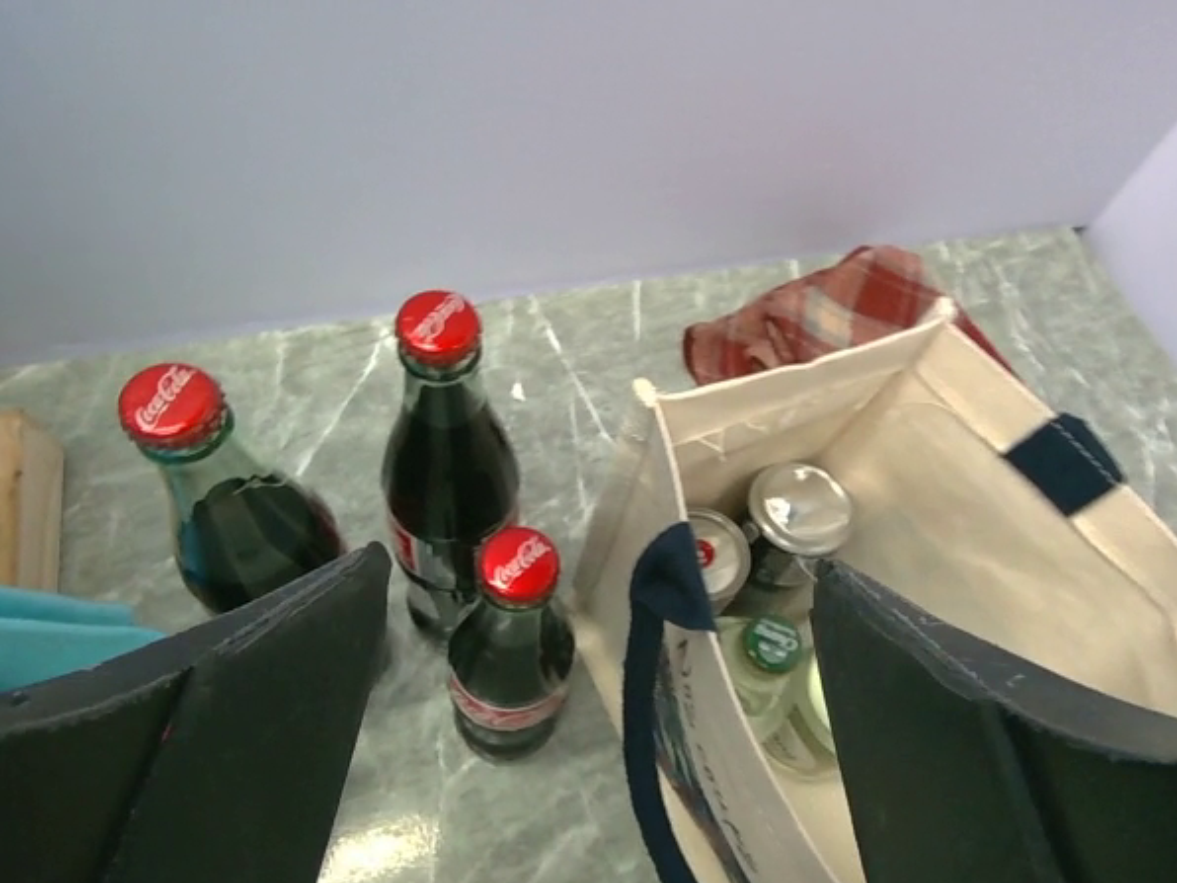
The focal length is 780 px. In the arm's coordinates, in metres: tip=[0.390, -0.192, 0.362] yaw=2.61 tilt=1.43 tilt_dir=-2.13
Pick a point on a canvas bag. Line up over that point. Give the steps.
Canvas bag: pixel (998, 518)
Going straight down, the gripper lands at: (511, 819)
Offset right in the image ≈ 0.194 m
Offset up in the image ≈ 0.104 m
Image right, in the arm's axes = (cos(yaw), sin(yaw)) = (cos(2.61), sin(2.61)) = (-0.862, 0.507)
Image up, in the arm's axes = (-sin(yaw), cos(yaw)) = (-0.507, -0.862)
Move = offset right × image right + offset up × image up = 0.194 × (-0.862, 0.507) + 0.104 × (-0.507, -0.862) = (-0.220, 0.009) m
Goal = tip + move = (0.390, -0.192) + (-0.220, 0.009) = (0.170, -0.183) m
Length of the move = √((-0.220)² + 0.009²) = 0.220 m
Lined up before the move (within 0.02 m)? 0.220 ≥ 0.02, so no
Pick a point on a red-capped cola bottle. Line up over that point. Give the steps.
Red-capped cola bottle: pixel (449, 465)
Going straight down, the gripper lands at: (511, 819)
Offset right in the image ≈ -0.044 m
Offset up in the image ≈ 0.097 m
Image right, in the arm's axes = (cos(yaw), sin(yaw)) = (cos(2.61), sin(2.61)) = (-0.862, 0.507)
Image up, in the arm's axes = (-sin(yaw), cos(yaw)) = (-0.507, -0.862)
Move = offset right × image right + offset up × image up = -0.044 × (-0.862, 0.507) + 0.097 × (-0.507, -0.862) = (-0.011, -0.106) m
Goal = tip + move = (0.390, -0.192) + (-0.011, -0.106) = (0.379, -0.298) m
Length of the move = √((-0.011)² + (-0.106)²) = 0.107 m
Lined up before the move (within 0.02 m)? 0.107 ≥ 0.02, so no
